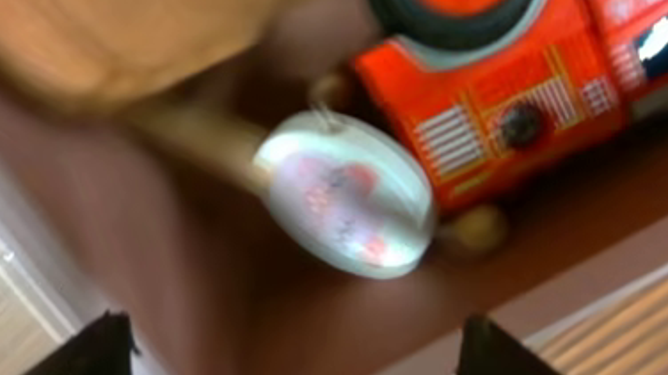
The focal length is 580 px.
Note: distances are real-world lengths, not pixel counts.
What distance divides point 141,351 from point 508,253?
0.082 metres

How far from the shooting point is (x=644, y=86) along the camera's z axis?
132 mm

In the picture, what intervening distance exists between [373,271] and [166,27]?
0.079 m

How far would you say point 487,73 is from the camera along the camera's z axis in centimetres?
12.9

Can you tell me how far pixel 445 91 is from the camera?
0.430 feet

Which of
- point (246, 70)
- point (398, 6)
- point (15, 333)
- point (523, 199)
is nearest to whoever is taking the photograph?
point (398, 6)

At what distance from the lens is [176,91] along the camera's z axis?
164 millimetres

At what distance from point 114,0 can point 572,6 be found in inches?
3.74

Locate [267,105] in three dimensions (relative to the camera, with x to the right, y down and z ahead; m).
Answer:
(-0.021, -0.026, 0.180)

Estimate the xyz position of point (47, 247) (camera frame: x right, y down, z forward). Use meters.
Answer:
(-0.058, 0.012, 0.115)

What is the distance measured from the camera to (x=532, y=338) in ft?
0.374

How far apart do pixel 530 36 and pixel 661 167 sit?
39 millimetres

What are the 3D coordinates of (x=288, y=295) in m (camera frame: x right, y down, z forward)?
(-0.013, 0.031, 0.171)

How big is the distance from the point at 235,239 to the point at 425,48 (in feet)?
0.310

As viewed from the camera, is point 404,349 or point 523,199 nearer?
point 404,349

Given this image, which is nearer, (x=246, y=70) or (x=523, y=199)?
(x=523, y=199)

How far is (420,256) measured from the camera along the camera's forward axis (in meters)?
0.148

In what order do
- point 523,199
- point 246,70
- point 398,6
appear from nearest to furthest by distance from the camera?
1. point 398,6
2. point 523,199
3. point 246,70

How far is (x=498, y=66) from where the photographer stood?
12.8 cm

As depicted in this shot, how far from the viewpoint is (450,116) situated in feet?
0.440

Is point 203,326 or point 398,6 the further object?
point 203,326

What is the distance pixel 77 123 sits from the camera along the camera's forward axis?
14.4 centimetres

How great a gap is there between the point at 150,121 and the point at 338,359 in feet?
0.279
